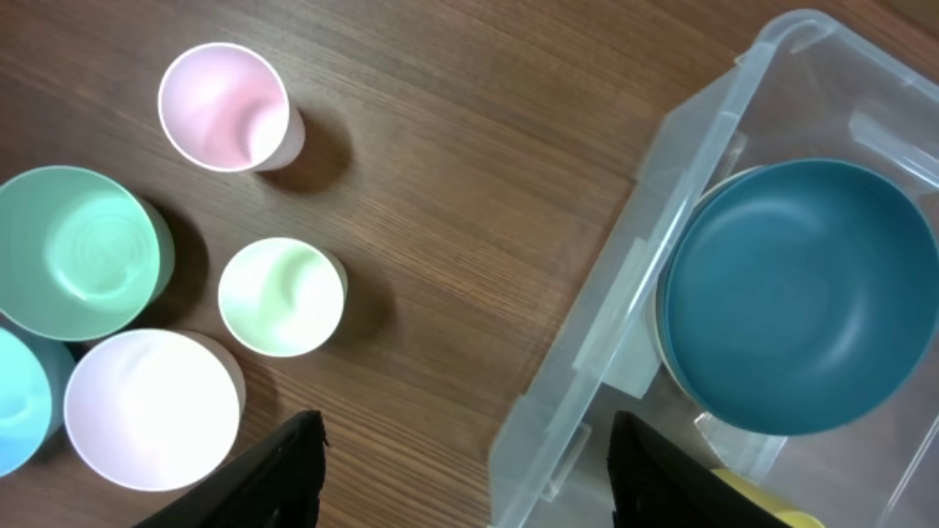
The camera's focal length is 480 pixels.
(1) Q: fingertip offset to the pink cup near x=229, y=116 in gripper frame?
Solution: 7 in left, 1 in up, 12 in forward
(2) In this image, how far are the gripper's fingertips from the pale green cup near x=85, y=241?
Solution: About 16 in
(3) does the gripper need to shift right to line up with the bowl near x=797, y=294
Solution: Yes
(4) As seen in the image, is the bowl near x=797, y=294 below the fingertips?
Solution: No
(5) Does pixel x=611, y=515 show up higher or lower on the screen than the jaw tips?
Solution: Lower
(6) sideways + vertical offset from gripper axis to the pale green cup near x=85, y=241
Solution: 12 in left, 3 in down
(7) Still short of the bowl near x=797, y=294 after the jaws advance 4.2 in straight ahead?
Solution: Yes
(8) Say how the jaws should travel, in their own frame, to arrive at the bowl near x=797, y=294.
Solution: 11 in right, 5 in down, 11 in forward
